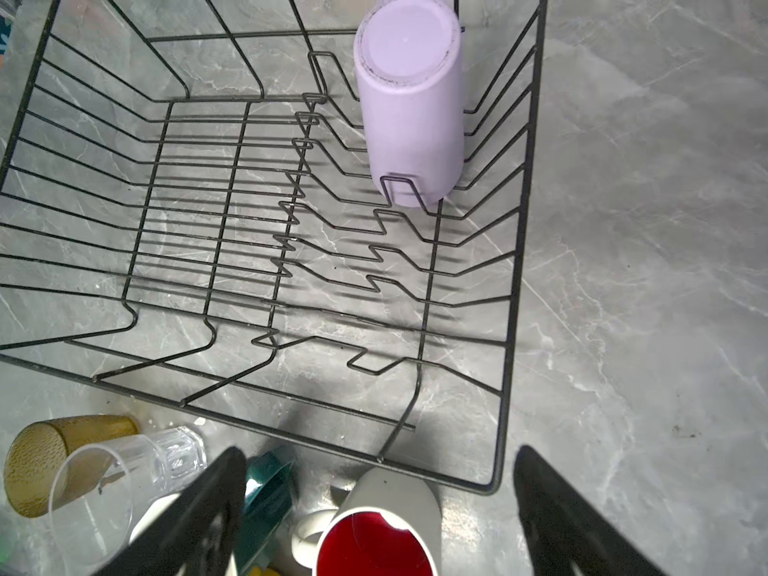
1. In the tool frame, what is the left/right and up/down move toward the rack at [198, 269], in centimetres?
19.9 cm left and 7.0 cm down
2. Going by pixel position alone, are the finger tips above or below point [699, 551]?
above
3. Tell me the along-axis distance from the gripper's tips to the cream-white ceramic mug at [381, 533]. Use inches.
about 3.5 in
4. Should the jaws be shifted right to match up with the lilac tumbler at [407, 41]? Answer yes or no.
yes
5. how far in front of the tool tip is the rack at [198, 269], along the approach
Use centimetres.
about 27.4 cm
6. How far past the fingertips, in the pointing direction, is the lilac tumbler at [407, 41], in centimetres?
about 15.1 cm
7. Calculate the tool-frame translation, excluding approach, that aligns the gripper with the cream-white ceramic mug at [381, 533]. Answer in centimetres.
0.6 cm right and 21.4 cm down
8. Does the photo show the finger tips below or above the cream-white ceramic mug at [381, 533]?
above
